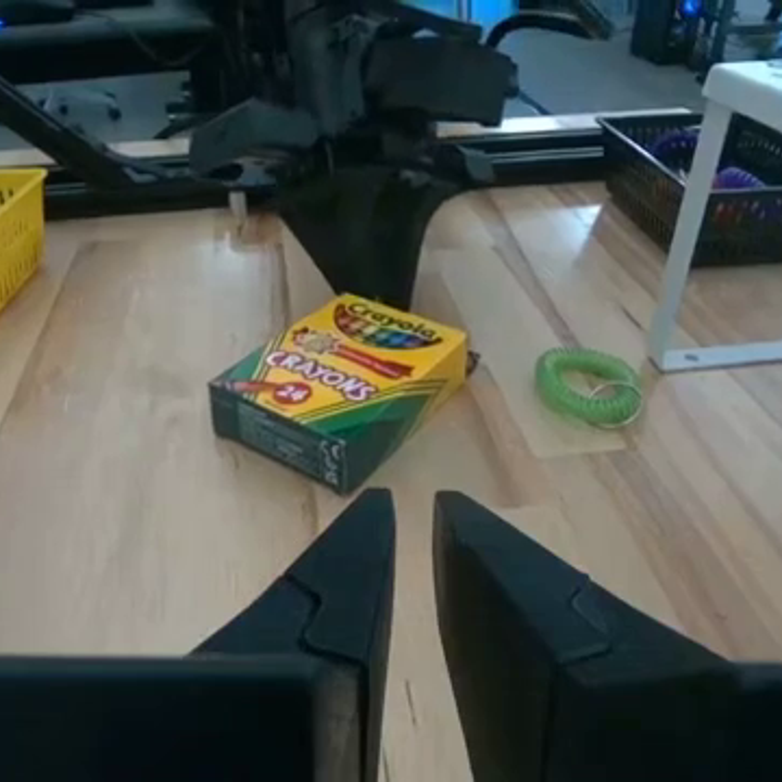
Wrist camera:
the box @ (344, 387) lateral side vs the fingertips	left
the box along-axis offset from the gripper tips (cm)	17.7
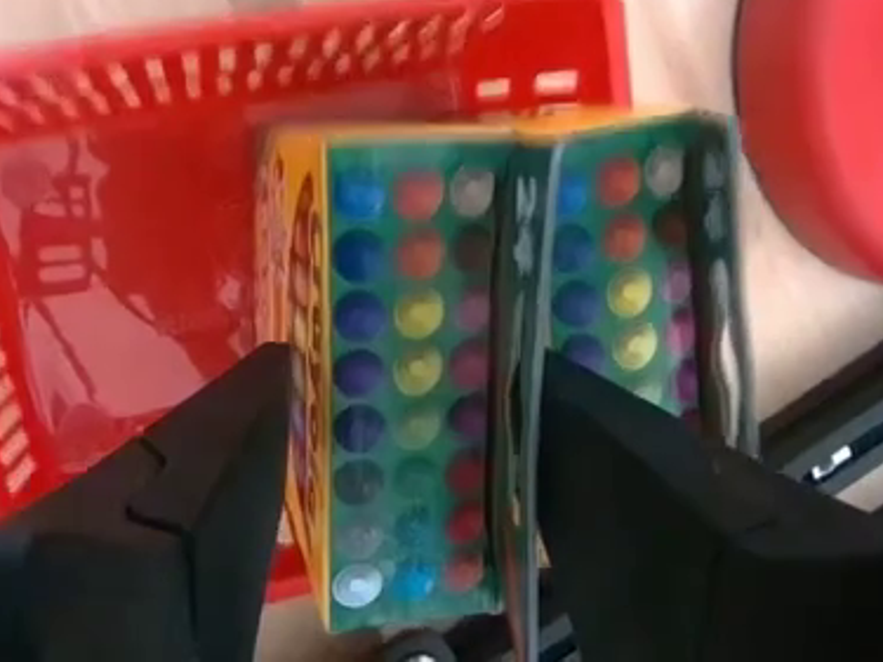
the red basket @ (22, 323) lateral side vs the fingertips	left
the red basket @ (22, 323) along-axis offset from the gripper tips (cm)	6.9
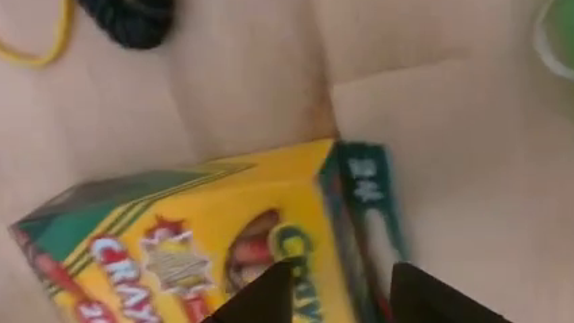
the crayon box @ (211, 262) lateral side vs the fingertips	left
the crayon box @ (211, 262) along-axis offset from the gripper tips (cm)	0.6
